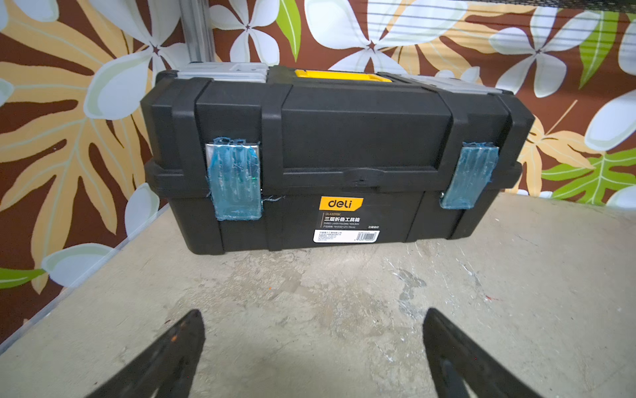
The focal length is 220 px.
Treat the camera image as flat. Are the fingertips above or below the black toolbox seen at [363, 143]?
below
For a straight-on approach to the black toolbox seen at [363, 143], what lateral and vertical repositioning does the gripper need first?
0.046 meters to the right, then 0.032 meters up
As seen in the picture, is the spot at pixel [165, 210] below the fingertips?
no
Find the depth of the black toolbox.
0.218 meters
